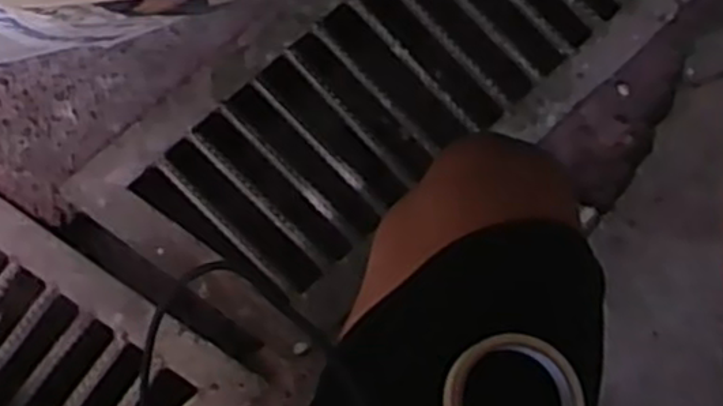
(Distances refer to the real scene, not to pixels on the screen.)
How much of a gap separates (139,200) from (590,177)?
1.704 ft

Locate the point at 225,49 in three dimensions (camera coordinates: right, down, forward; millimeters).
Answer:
(-156, -175, 1007)

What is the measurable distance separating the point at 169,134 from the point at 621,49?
0.519 meters

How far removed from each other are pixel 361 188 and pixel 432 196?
287 millimetres

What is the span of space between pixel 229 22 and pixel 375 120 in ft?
0.663

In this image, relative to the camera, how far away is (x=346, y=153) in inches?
40.32

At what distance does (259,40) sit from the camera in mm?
1009

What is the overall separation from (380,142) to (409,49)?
0.111 m

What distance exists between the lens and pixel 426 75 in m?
1.025

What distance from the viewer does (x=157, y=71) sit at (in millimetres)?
996

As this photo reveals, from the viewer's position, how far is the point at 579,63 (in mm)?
1039

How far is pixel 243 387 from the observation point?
979 millimetres

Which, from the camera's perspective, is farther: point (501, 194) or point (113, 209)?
point (113, 209)

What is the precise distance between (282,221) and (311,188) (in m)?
0.050

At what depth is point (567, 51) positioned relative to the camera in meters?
1.045

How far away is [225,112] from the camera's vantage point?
1002 millimetres

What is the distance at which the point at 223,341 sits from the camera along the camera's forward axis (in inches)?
38.72

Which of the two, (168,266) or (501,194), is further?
(168,266)

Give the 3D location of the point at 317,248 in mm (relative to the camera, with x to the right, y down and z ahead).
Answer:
(-49, 52, 1003)

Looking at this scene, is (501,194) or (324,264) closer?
(501,194)

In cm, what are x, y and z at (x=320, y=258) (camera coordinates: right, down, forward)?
(-4.6, 6.2, 100.2)
